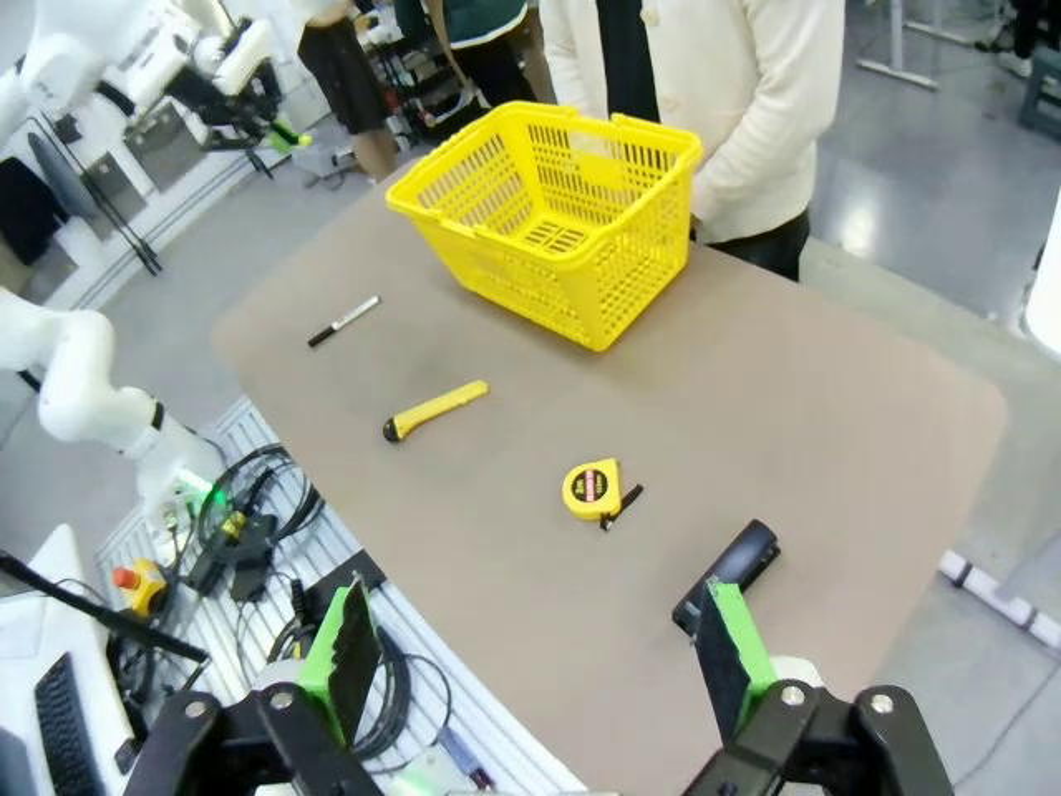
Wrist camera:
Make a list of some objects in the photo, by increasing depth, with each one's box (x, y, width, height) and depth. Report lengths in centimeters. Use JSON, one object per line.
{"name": "black stapler", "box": [671, 519, 110, 118], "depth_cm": 48.9}
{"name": "yellow tape measure", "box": [562, 458, 60, 63], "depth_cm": 61.0}
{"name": "black keyboard", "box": [35, 653, 69, 143], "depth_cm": 65.2}
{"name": "yellow utility knife", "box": [383, 380, 106, 63], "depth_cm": 74.5}
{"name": "red emergency stop button", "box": [113, 567, 28, 23], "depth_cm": 82.4}
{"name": "yellow plastic basket", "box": [388, 103, 315, 249], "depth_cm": 88.8}

